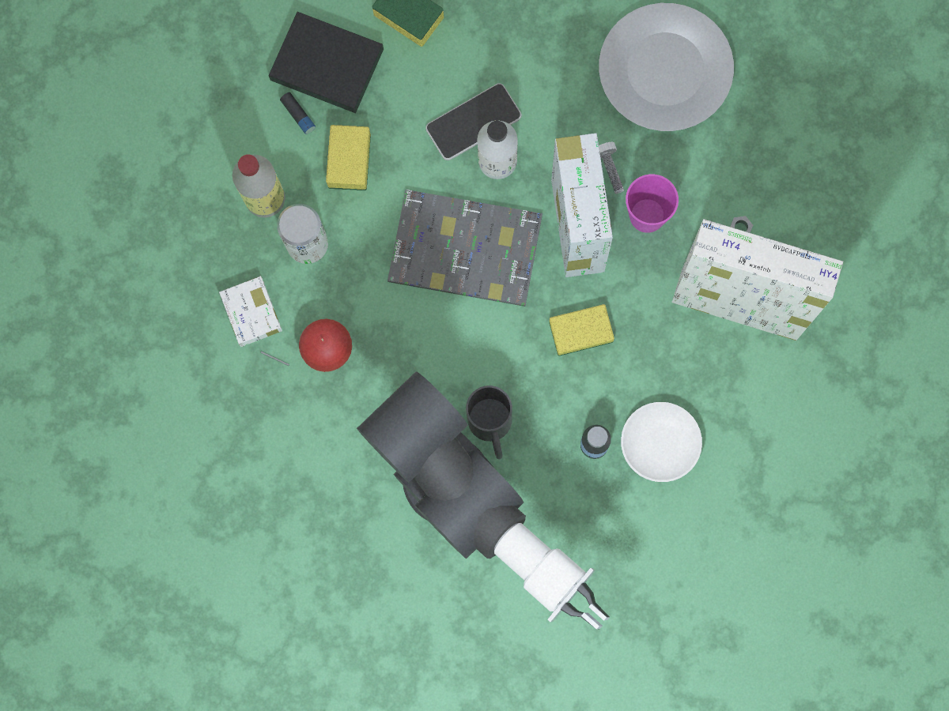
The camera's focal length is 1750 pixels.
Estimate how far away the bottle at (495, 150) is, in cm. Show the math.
Real span ≈ 5.9 cm
Edges: (478, 150), (516, 150)
Span in pixels = 516 - 478 = 38 px
Depth = focal length · real span / span in pixels = 1750 · 5.9 / 38 = 271.7 cm
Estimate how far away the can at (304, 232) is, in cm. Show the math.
Real span ≈ 6.2 cm
Edges: (284, 243), (321, 224)
Span in pixels = √((321 - 284)² + (243 - 224)²) = 42 px
Depth = focal length · real span / span in pixels = 1750 · 6.2 / 42 = 258.3 cm
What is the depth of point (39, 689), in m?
2.631
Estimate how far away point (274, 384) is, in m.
2.710
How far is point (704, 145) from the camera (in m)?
2.767
